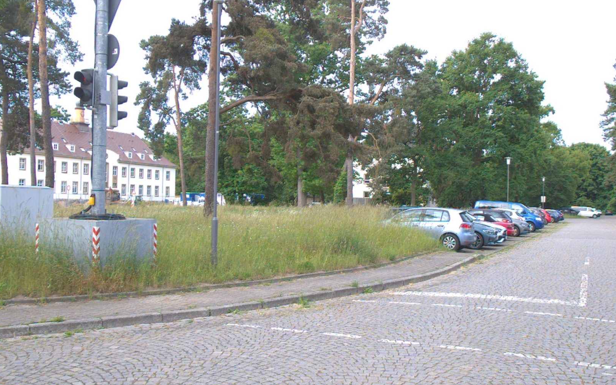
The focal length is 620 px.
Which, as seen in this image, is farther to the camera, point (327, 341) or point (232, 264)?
point (232, 264)

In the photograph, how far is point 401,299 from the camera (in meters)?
10.5

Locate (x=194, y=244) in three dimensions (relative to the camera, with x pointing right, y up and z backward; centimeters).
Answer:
(-218, -96, -1175)

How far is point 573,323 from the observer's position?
327 inches

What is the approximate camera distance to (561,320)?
8.54 metres

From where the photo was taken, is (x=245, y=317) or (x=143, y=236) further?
(x=143, y=236)

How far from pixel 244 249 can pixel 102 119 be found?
12.7ft

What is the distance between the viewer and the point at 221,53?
11.4m

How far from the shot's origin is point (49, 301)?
8.67 metres

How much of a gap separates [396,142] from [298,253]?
6175 cm

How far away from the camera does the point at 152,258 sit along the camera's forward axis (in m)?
10.3

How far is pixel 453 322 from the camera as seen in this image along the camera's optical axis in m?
8.24

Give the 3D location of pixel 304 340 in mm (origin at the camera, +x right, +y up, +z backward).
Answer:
(-39, -1606, -6985)

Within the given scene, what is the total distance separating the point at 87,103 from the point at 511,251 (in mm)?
17238

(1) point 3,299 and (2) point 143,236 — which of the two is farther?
(2) point 143,236

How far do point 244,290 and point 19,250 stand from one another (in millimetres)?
3645

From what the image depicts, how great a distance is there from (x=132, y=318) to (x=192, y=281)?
2.26m

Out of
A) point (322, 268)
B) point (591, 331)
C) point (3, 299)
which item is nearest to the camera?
point (591, 331)

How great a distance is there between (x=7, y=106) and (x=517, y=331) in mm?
53453

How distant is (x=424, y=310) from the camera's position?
9306 millimetres

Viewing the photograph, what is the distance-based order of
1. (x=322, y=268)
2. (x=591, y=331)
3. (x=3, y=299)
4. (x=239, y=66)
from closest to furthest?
1. (x=591, y=331)
2. (x=3, y=299)
3. (x=322, y=268)
4. (x=239, y=66)

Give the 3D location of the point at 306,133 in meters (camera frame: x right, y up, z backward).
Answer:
(-0.05, 2.02, -22.29)

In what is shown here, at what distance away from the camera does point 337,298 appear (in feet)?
35.2
